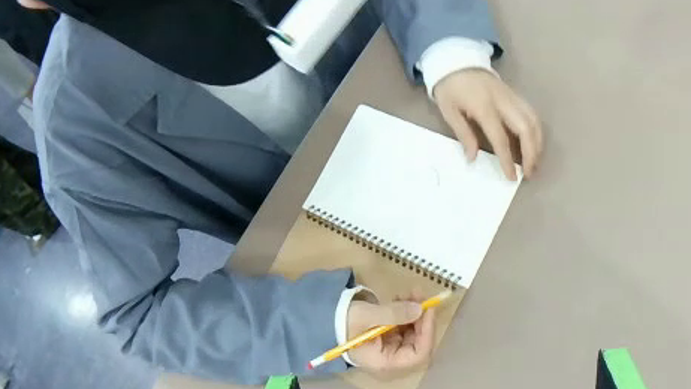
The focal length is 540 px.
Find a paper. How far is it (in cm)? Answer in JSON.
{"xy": [398, 181], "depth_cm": 59.2}
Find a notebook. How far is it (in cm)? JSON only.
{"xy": [398, 211], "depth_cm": 58.2}
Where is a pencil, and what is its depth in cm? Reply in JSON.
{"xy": [435, 301], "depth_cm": 51.8}
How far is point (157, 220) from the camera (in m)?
0.559
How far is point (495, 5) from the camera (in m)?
0.628
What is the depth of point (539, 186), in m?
0.556
